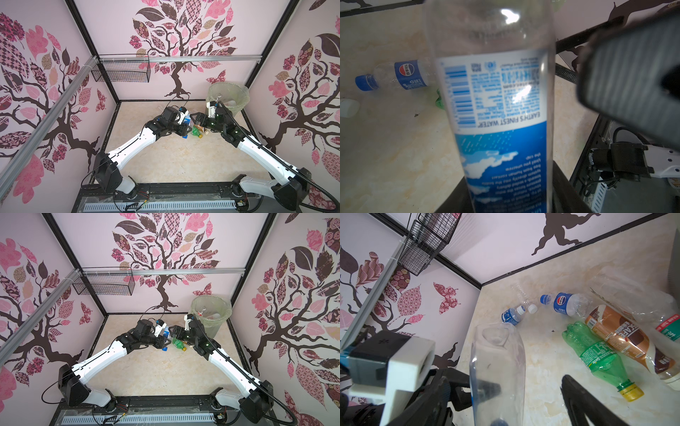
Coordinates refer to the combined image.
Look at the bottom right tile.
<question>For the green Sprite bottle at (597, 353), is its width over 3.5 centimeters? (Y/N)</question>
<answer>Y</answer>
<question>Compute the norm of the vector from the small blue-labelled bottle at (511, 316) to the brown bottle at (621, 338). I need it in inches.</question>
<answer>~11.9 inches</answer>
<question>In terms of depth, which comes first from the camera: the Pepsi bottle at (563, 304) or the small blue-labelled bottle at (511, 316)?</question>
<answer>The Pepsi bottle</answer>
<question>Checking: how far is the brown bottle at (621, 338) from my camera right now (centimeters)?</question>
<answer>~22.8 centimeters</answer>
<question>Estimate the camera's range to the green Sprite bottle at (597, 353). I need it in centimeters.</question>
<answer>~23.9 centimeters</answer>
